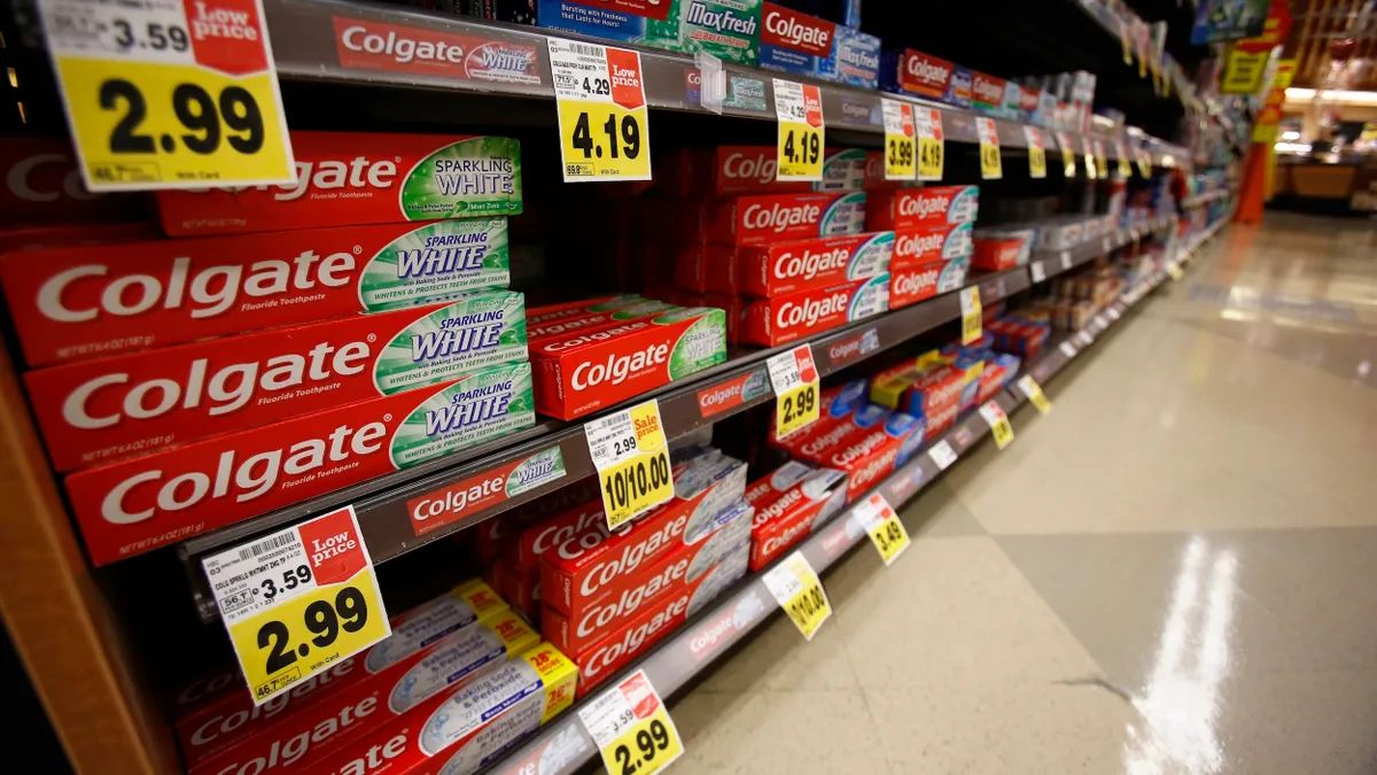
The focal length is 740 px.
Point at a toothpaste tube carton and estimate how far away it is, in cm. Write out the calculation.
Pixel: (264, 378)
Opposite edges: (37, 419), (524, 324)
Span in the image = √((524 - 37)² + (419 - 324)²) = 496 px
Real span ≈ 20.8 cm
Depth = focal length · real span / span in the image = 740 · 20.8 / 496 = 31.0 cm
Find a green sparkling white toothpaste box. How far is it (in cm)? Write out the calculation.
Pixel: (360, 185)
Opposite edges: (160, 210), (518, 165)
Span in the image = √((518 - 160)² + (210 - 165)²) = 361 px
Real span ≈ 16.2 cm
Depth = focal length · real span / span in the image = 740 · 16.2 / 361 = 33.2 cm
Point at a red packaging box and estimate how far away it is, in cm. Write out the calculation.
Pixel: (284, 464)
Opposite edges: (77, 521), (523, 397)
Span in the image = √((523 - 77)² + (521 - 397)²) = 463 px
Real span ≈ 19.6 cm
Depth = focal length · real span / span in the image = 740 · 19.6 / 463 = 31.3 cm
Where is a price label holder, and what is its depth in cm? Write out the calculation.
Pixel: (297, 602)
Opposite edges: (240, 667), (360, 539)
Span in the image = √((360 - 240)² + (667 - 539)²) = 175 px
Real span ≈ 7.7 cm
Depth = focal length · real span / span in the image = 740 · 7.7 / 175 = 32.6 cm
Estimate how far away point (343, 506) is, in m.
0.332
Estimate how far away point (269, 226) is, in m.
0.309
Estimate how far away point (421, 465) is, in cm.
36.4
